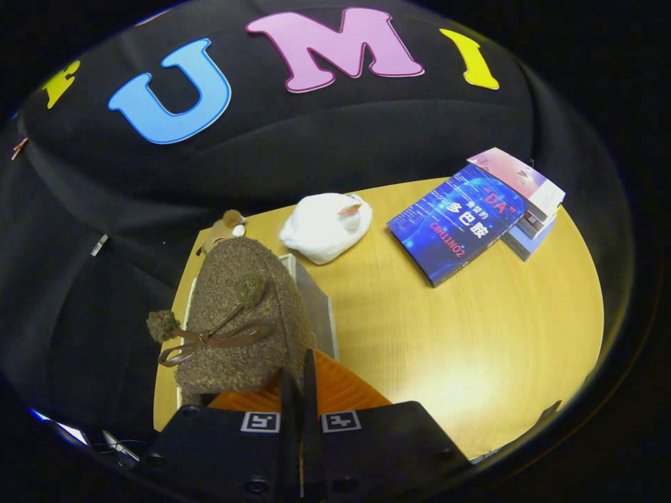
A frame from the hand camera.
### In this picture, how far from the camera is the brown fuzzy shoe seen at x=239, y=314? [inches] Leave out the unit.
4.6

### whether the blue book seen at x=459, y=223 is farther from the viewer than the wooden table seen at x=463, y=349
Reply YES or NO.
YES

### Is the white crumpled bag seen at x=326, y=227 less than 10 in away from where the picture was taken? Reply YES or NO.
NO

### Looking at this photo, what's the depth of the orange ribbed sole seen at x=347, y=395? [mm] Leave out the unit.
82

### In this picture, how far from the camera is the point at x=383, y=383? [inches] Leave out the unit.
12.0

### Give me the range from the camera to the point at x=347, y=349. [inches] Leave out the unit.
14.2

